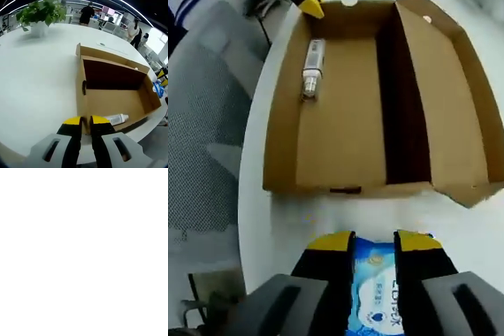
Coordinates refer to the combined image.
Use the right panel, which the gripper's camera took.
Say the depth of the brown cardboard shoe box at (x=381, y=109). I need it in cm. Around 25.5 centimetres.
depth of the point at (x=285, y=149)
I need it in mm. I'd estimate 217 millimetres.
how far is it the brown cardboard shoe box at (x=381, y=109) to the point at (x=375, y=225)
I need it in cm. About 16.4 centimetres.
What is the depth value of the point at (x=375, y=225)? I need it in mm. The camera is 228 millimetres from the point at (x=375, y=225).
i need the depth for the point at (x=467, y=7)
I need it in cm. Somewhere near 29.9 centimetres.
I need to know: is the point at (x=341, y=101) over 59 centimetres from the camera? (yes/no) no
